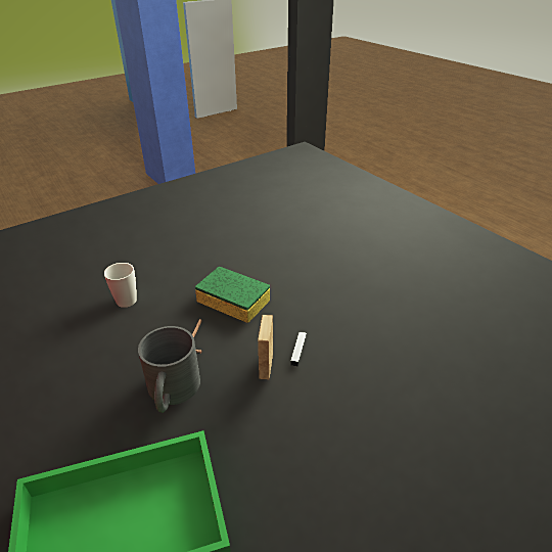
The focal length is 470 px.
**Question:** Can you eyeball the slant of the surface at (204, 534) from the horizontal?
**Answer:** around 0°

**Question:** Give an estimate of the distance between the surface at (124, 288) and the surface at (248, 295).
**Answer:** around 204 mm

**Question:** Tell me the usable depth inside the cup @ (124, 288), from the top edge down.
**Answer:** around 59 mm

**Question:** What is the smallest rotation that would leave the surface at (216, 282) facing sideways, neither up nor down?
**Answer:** around 90°

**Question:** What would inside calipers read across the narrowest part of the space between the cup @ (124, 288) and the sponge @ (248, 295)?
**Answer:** around 100 mm

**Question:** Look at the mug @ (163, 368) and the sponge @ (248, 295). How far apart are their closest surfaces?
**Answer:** around 119 mm

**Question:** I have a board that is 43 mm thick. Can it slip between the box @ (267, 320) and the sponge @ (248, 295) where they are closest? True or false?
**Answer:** true

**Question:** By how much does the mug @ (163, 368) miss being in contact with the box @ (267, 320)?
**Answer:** around 84 mm

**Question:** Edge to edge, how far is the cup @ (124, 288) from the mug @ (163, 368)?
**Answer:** around 153 mm

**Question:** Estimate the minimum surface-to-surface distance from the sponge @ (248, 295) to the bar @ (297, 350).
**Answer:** around 85 mm

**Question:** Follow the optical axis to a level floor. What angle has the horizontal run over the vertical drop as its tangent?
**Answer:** around 53°

